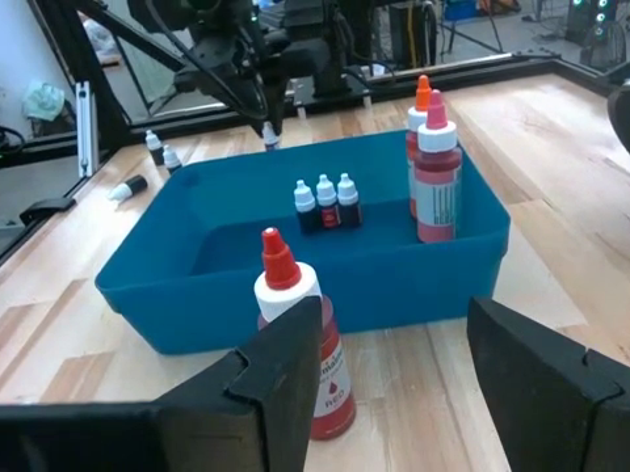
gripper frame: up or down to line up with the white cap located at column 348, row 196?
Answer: down
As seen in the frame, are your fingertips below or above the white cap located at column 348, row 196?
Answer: below
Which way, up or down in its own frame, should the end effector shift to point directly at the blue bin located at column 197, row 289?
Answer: down
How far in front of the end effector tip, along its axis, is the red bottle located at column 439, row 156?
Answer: ~0.205 meters
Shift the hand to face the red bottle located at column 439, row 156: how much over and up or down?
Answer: right: 0.050 meters and up: 0.004 meters
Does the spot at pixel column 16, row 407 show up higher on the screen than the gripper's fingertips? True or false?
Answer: false
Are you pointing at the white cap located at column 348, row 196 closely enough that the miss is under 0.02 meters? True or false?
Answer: false
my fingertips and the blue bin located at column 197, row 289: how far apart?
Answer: ~0.165 meters
